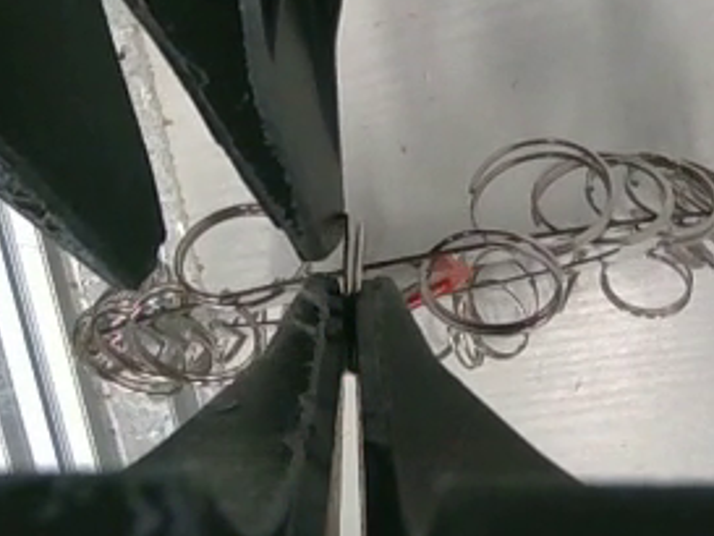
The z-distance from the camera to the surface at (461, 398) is 9.9 cm.
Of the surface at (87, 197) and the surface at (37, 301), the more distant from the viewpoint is the surface at (37, 301).
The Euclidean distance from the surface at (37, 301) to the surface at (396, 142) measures 12.7 cm.
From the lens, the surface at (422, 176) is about 29.4 cm away.
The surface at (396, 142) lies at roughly 29.3 cm from the camera.
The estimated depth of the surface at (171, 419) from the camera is 33.0 cm.
